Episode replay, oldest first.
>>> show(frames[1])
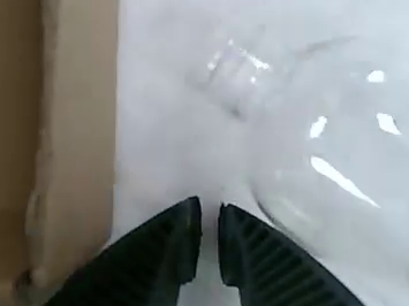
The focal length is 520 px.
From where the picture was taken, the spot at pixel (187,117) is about 15.1 cm away.
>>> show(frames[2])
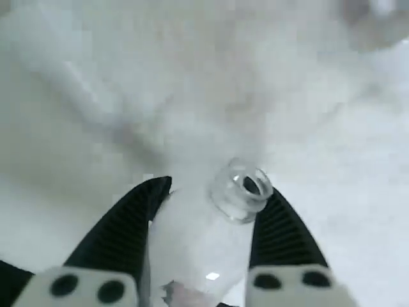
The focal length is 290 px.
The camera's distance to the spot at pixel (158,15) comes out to 9.4 cm.
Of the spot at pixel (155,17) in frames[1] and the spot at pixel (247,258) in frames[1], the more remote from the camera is the spot at pixel (155,17) in frames[1].
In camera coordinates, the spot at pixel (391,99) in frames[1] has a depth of 14.2 cm.
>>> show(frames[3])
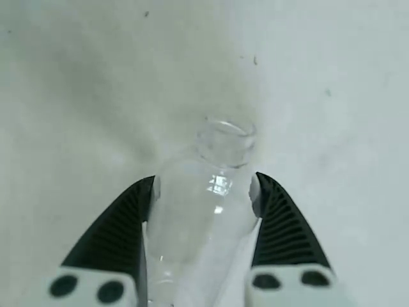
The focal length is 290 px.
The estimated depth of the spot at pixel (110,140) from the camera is 13.6 cm.
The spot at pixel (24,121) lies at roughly 13.8 cm from the camera.
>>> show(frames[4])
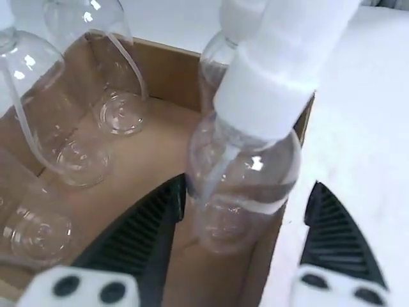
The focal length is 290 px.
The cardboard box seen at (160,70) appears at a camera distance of 20.4 cm.
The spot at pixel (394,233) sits 17.6 cm from the camera.
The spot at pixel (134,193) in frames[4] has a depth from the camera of 18.9 cm.
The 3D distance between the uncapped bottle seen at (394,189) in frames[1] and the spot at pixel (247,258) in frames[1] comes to 5.4 cm.
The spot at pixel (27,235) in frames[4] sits 17.4 cm from the camera.
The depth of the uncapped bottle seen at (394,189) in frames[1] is 14.2 cm.
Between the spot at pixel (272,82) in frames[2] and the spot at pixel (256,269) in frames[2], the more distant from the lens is the spot at pixel (272,82) in frames[2].
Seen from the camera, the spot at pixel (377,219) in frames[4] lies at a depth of 18.1 cm.
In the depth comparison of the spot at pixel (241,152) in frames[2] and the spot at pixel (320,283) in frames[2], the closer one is the spot at pixel (320,283) in frames[2].
